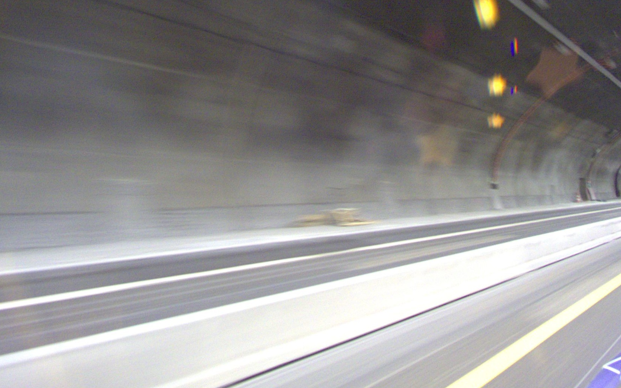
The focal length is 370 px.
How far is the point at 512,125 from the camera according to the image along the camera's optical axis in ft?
67.7

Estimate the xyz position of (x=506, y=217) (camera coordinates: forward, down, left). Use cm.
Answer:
(1668, 102, -882)

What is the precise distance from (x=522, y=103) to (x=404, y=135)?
8533mm

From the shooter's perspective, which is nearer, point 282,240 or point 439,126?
point 282,240

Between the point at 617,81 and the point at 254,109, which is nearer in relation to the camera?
the point at 254,109

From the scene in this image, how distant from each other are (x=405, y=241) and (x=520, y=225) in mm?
6626

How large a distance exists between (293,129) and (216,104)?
2.74m

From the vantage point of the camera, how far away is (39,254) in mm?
7339

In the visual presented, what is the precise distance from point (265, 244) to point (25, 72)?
6.06 meters

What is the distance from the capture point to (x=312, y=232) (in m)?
10.9

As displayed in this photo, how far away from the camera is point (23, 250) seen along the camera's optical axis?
7.60m

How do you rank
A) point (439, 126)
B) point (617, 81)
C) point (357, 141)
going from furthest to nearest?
point (617, 81), point (439, 126), point (357, 141)

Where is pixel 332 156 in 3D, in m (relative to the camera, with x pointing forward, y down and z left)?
(13.35, -1.29, -0.81)

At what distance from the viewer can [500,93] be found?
57.2ft

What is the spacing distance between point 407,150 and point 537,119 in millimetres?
11106

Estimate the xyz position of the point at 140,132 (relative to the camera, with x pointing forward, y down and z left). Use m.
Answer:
(9.17, -1.46, 4.18)

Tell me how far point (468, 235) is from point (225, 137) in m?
7.54

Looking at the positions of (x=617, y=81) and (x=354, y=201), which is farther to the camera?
(x=617, y=81)

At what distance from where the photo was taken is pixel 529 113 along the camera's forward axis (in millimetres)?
20611

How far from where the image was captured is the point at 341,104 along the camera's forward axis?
12707 mm

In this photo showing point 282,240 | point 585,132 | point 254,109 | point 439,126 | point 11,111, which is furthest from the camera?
point 585,132

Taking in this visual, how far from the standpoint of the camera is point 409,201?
16287 millimetres

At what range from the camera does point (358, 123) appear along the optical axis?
13.6 m
